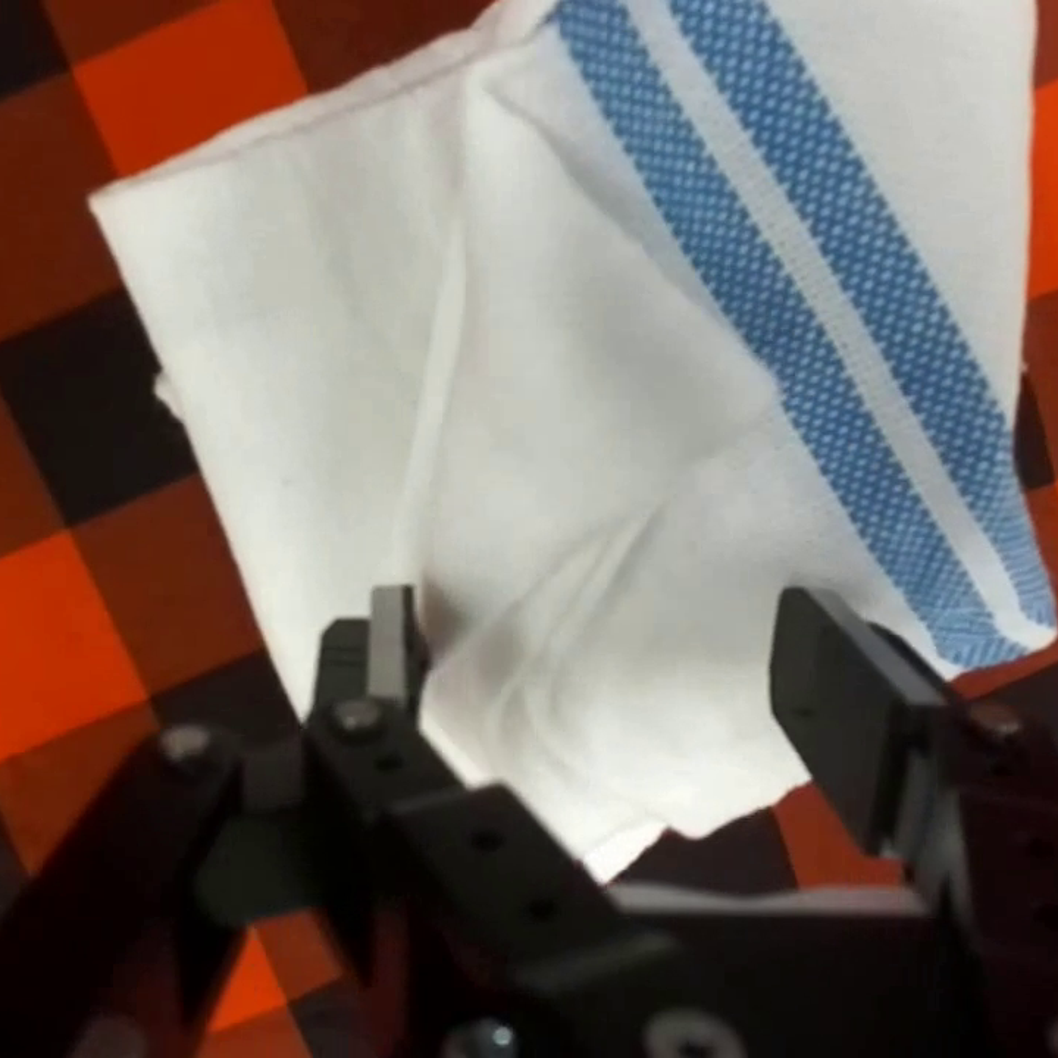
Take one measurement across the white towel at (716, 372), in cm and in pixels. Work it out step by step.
Real size ≈ 13.6 cm
Edge pixels: (240, 565), (1025, 248)
Size in pixels = √((1025 - 240)² + (565 - 248)²) = 847 px
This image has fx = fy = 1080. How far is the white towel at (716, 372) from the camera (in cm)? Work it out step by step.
Depth = focal length × real size / size in pixels = 1080 × 13.6 / 847 = 17.3 cm
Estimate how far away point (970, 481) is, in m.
0.165
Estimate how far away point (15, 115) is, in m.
0.213
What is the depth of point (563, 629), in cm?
17.6
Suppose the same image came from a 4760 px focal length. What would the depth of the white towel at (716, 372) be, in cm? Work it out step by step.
Depth = focal length × real size / size in pixels = 4760 × 13.6 / 847 = 76.4 cm
